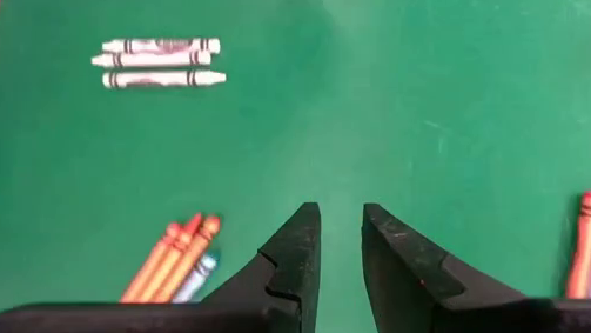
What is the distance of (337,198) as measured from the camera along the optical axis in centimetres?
23.8

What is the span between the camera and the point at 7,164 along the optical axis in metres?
0.289

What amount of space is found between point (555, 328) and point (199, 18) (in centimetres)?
29.5

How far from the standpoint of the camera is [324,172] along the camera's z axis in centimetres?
24.3

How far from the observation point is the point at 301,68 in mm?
261

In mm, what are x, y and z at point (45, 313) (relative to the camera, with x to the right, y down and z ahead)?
(-22, 13, 35)

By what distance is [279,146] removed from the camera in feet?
0.827

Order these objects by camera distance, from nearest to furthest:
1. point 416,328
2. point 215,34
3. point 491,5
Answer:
point 416,328
point 491,5
point 215,34

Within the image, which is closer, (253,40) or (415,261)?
(415,261)

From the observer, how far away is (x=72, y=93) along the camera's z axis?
0.292 metres

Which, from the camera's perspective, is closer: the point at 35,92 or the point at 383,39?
the point at 383,39

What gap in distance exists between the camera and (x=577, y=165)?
0.215 m

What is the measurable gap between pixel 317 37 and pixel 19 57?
0.789ft

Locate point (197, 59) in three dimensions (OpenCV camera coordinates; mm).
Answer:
(-68, -76, 271)

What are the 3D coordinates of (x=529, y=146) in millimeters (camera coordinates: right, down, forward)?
(140, -12, 222)

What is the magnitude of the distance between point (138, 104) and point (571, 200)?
0.287m

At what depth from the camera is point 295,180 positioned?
245 mm

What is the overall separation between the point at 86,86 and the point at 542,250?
32.6cm

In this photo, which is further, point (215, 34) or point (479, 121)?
point (215, 34)

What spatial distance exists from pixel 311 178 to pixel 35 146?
0.208m

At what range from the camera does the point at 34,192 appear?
0.280 m

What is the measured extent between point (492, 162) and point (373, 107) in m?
0.080

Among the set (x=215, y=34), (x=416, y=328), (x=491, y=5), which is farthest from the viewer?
(x=215, y=34)
